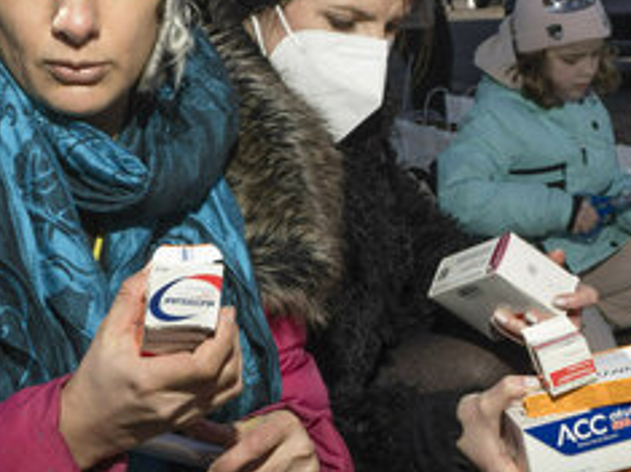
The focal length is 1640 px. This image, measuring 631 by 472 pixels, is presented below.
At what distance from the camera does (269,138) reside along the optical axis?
2065 millimetres

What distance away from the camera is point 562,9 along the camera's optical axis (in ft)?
15.1

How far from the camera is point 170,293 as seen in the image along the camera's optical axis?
4.69ft

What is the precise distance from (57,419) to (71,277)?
29cm

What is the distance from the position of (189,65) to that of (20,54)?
220 millimetres

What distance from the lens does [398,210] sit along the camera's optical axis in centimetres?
272

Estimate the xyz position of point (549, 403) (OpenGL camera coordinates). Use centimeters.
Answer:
(30, -22, -212)

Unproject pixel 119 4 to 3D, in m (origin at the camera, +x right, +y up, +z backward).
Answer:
(-0.22, 0.26, -1.86)

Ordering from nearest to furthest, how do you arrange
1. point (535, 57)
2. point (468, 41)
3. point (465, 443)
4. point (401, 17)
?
point (465, 443)
point (401, 17)
point (535, 57)
point (468, 41)

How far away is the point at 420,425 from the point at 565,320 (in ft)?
1.02

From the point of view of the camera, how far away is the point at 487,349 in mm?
2556

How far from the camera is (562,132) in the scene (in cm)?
467

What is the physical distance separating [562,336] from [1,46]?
0.79 metres

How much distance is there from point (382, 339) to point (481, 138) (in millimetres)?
2158

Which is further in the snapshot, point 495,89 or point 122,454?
point 495,89

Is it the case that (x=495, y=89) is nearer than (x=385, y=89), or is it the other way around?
(x=385, y=89)

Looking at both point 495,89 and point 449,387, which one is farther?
point 495,89

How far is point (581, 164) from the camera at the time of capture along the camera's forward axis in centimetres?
469

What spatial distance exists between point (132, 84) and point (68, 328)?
0.33 metres

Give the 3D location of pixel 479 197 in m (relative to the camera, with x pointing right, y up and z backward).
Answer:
(0.44, 0.10, -4.45)

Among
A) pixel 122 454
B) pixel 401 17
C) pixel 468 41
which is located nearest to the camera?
pixel 122 454

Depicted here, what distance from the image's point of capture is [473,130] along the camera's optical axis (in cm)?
463

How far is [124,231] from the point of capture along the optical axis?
190cm
